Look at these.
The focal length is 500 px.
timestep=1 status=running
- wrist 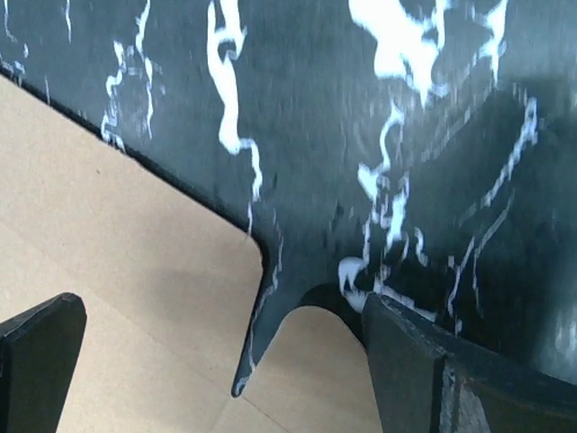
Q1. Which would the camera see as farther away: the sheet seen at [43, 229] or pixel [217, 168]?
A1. the sheet seen at [43, 229]

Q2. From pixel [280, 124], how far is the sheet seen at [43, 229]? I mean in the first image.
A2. 0.111 meters

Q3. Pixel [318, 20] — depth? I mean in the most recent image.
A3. 0.148 meters

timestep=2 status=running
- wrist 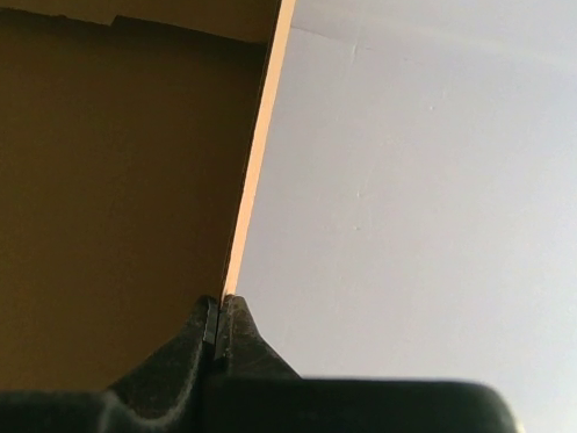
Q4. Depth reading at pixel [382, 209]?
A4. 0.614 meters

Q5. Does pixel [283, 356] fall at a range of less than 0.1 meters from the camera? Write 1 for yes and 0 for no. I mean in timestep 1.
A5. 0

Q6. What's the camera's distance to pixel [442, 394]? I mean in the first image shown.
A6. 0.093 meters

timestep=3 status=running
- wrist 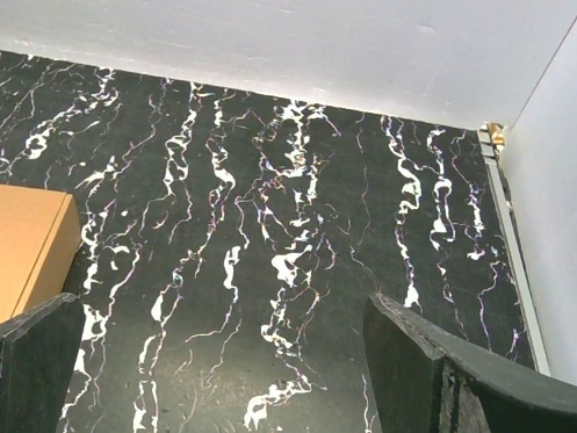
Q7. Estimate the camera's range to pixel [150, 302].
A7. 0.442 meters

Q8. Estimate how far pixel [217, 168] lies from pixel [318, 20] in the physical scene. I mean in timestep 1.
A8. 0.054 meters

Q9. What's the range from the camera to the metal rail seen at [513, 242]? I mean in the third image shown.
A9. 0.574 meters

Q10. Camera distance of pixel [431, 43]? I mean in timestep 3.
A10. 0.657 meters

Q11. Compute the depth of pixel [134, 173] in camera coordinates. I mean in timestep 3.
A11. 0.550 meters

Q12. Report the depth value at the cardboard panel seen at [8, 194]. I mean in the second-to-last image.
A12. 0.182 meters

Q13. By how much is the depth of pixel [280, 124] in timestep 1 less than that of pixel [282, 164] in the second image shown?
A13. 0.454 meters

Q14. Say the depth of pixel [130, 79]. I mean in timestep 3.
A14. 0.670 meters

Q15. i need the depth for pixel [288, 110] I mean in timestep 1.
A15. 0.155 meters

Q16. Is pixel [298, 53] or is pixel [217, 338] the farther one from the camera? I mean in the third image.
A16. pixel [298, 53]

